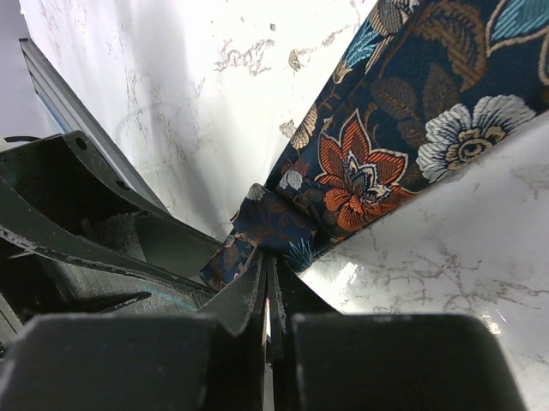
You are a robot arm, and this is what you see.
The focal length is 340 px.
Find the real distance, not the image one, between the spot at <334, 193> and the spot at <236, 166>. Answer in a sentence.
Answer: The direct distance between the spot at <334, 193> and the spot at <236, 166> works out to 7.4cm.
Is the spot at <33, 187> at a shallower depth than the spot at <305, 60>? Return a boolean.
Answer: False
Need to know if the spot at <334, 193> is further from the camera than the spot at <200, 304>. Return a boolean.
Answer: False
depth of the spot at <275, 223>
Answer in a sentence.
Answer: From the viewpoint of this photo, the spot at <275, 223> is 12.8cm away.
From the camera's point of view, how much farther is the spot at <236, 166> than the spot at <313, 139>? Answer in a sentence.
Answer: The front-to-back separation from the spot at <313, 139> back to the spot at <236, 166> is 6.2cm.
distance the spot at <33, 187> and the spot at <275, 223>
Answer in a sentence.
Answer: Between the spot at <33, 187> and the spot at <275, 223>, the distance is 12.5cm.
